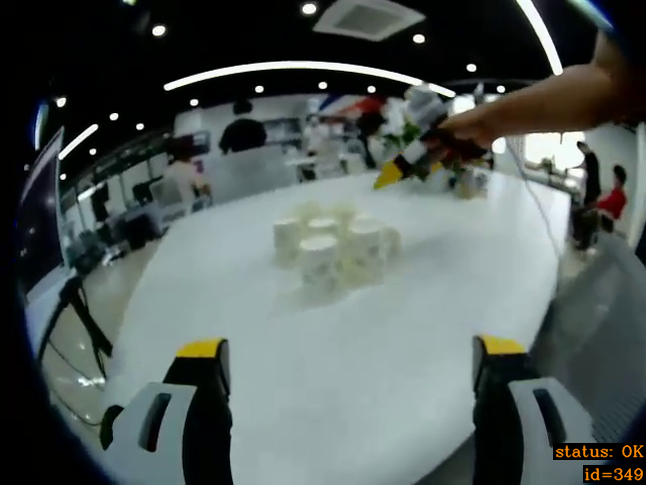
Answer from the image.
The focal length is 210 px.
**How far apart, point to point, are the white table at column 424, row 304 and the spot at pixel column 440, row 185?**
approx. 26.3 in

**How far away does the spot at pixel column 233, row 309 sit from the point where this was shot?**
approx. 11.4 in

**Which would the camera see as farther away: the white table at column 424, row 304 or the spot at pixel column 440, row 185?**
the spot at pixel column 440, row 185

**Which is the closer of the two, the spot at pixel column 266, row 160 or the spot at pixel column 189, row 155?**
the spot at pixel column 266, row 160

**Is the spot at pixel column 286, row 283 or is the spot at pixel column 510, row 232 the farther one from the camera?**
the spot at pixel column 510, row 232

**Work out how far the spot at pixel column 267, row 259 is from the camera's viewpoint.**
approx. 16.6 in

